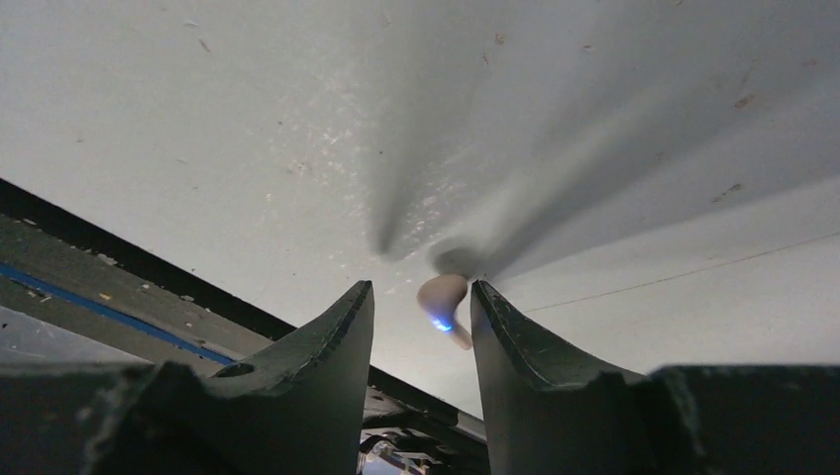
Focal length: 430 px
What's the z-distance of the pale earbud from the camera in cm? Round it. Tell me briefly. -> Looks like 15 centimeters.
